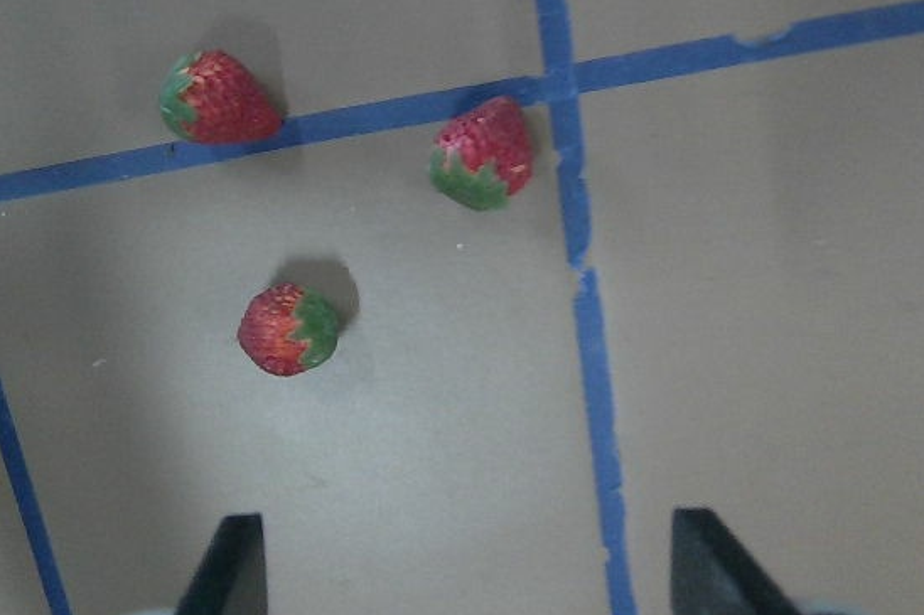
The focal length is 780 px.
Edge to edge, the strawberry at pixel (213, 103) spans 3 cm.
The strawberry at pixel (213, 103) has a depth from the camera of 25 cm.
